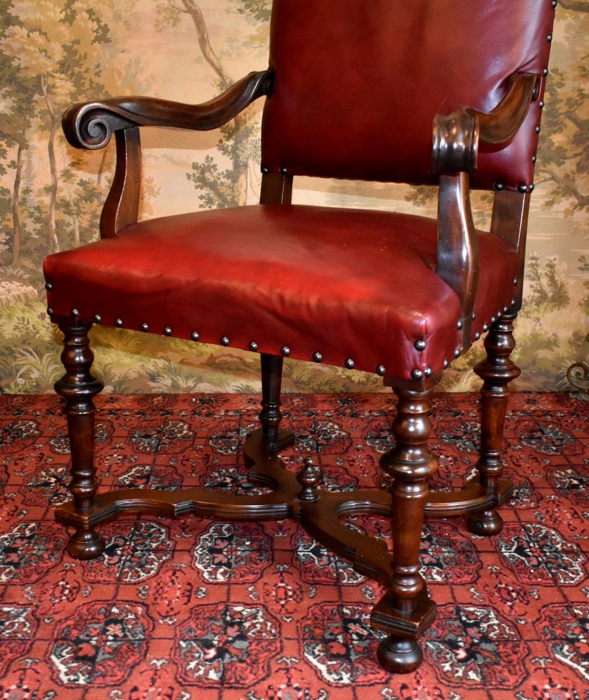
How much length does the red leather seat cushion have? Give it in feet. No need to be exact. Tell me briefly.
Probably 2 ft.
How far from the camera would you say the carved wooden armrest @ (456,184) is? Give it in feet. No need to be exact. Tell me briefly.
5 ft from the camera.
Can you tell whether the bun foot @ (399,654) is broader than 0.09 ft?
yes
